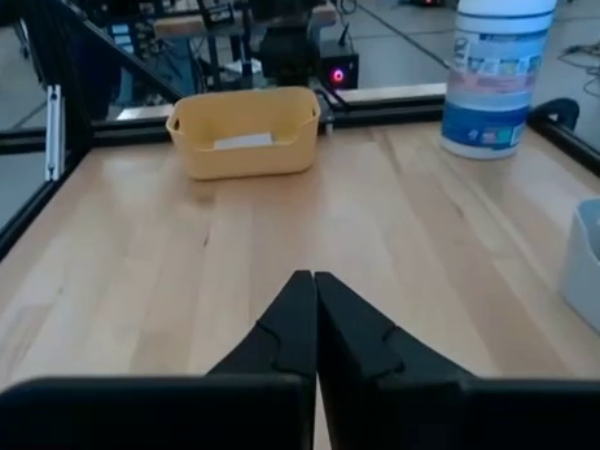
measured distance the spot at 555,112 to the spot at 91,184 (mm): 702
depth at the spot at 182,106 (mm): 608
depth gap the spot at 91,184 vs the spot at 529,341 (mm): 246
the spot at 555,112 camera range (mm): 659
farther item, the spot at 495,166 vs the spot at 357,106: spot at 357,106
